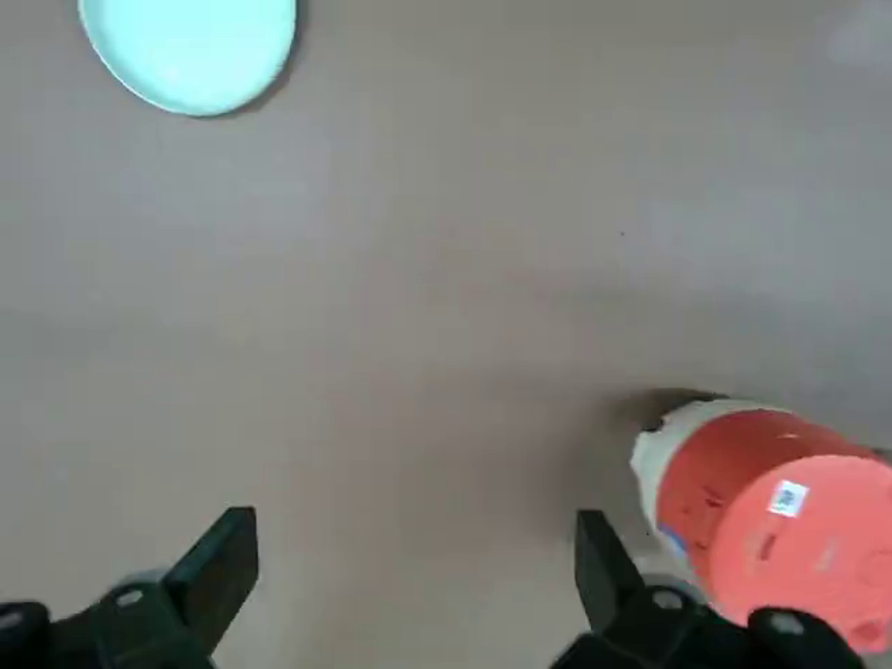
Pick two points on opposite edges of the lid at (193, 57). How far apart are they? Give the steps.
True size ~ 16.8 cm
Opposite edges: (101, 57), (286, 57)
Apparent size = 286 - 101 = 185 px
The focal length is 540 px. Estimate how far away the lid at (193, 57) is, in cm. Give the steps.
Distance = focal length * true size / apparent size = 540 * 16.8 / 185 = 49.0 cm
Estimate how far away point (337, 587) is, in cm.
61.6
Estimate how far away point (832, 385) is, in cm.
58.9
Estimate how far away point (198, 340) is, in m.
0.56
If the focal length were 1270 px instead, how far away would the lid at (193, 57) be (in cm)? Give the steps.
Distance = focal length * true size / apparent size = 1270 * 16.8 / 185 = 115.3 cm
